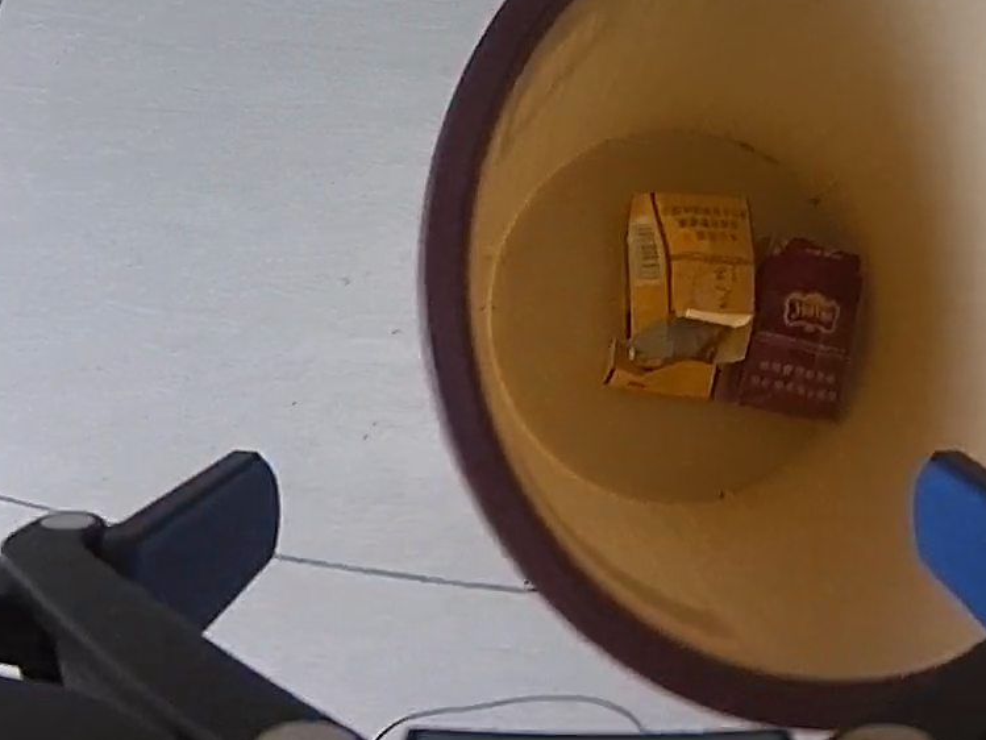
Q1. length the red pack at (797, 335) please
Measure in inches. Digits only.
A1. 3.3

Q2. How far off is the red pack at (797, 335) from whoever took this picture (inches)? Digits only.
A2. 18.4

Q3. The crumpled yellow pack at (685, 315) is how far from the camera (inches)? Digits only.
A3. 17.9

